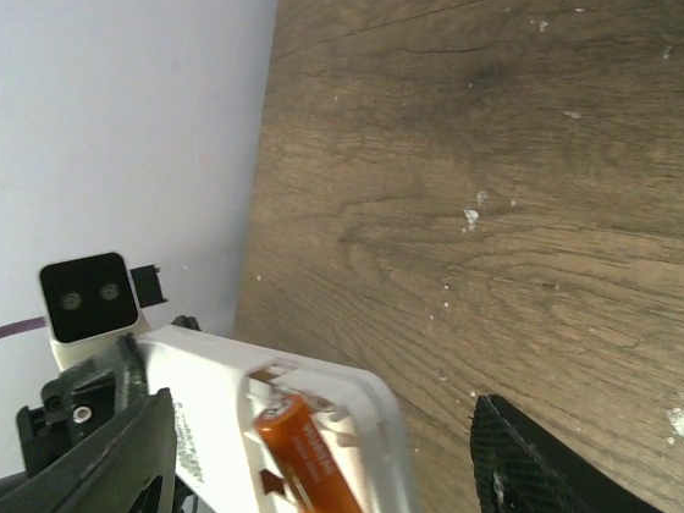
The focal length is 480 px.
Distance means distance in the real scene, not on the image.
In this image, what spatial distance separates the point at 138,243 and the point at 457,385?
450mm

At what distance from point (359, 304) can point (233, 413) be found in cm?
30.8

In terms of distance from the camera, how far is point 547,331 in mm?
272

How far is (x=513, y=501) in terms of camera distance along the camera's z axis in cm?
8.0

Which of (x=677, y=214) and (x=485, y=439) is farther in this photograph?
(x=677, y=214)

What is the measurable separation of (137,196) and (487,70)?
0.449 meters

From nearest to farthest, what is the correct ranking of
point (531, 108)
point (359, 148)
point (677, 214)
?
point (677, 214) → point (531, 108) → point (359, 148)

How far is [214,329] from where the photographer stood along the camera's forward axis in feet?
2.269

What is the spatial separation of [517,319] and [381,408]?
22.5 centimetres

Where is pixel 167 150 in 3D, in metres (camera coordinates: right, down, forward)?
(-0.220, -0.133, 0.595)

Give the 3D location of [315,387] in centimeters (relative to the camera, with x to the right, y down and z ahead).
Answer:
(-0.5, 2.5, 9.2)

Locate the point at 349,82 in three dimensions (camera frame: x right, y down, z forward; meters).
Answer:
(0.007, -0.161, 0.437)

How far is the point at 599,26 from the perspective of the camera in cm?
25.4

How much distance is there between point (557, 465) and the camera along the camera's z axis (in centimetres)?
6.5

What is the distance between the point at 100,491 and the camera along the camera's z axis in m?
0.068

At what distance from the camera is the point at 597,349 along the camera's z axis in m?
0.249

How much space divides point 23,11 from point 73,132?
126mm

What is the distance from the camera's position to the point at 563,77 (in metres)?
0.269

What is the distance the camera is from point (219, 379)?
11.8 centimetres

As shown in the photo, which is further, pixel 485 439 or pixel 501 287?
pixel 501 287

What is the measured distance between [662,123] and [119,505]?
0.265m

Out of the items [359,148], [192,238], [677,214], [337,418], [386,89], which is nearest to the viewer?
[337,418]

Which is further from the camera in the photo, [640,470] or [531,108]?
[531,108]
